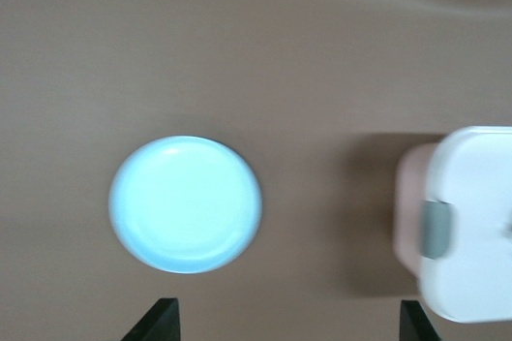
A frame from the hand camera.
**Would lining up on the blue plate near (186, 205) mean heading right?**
Nope

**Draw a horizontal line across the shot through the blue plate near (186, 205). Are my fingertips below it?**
Yep

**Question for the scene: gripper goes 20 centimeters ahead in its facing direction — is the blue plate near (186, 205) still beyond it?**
Yep

